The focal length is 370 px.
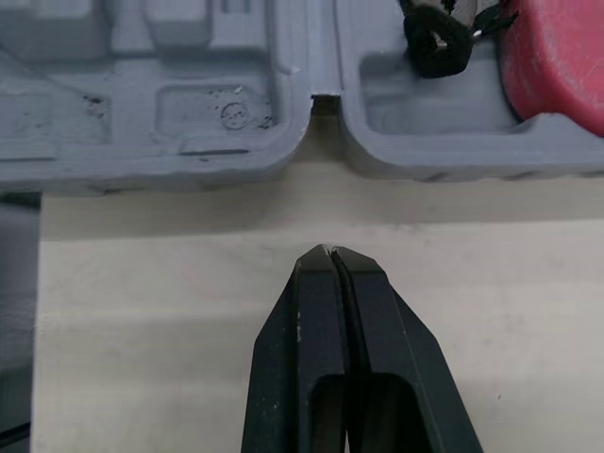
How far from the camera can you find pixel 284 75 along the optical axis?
0.282ft

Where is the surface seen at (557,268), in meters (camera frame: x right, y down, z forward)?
(0.075, 0.011, 0.108)

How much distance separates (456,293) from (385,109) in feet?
0.181

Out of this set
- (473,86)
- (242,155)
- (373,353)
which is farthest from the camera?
(473,86)

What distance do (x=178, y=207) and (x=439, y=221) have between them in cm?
7.3

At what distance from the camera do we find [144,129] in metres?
0.095

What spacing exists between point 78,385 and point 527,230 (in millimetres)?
129

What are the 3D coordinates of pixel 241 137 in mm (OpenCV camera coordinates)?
(-14, -21, 85)

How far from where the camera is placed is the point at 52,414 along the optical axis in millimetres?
90

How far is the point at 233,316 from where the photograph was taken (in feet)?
0.320

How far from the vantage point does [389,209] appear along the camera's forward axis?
10.4 centimetres

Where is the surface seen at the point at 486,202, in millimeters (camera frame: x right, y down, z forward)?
(54, -8, 107)

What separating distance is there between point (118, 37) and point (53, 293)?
6.9 centimetres

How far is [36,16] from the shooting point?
89 millimetres

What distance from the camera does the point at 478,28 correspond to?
0.340 ft

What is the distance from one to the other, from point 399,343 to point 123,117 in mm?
86

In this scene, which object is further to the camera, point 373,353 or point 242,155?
point 242,155

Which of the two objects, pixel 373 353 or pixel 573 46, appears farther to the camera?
pixel 573 46

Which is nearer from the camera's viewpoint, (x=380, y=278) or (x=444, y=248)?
(x=380, y=278)

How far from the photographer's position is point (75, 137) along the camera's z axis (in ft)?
0.304

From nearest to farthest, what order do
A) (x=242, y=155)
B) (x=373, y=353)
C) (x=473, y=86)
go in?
1. (x=373, y=353)
2. (x=242, y=155)
3. (x=473, y=86)

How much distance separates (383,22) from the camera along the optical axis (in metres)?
0.101
